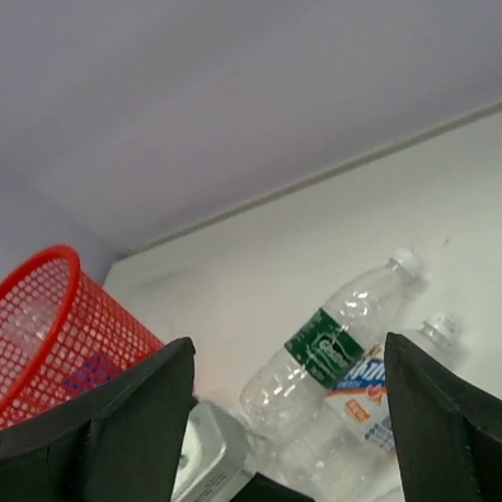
the green-labelled bottle at column 329, row 343 depth from viewpoint: 48.0 centimeters
the green-labelled bottle at column 329, row 343 lateral displacement: 2.9 centimeters right
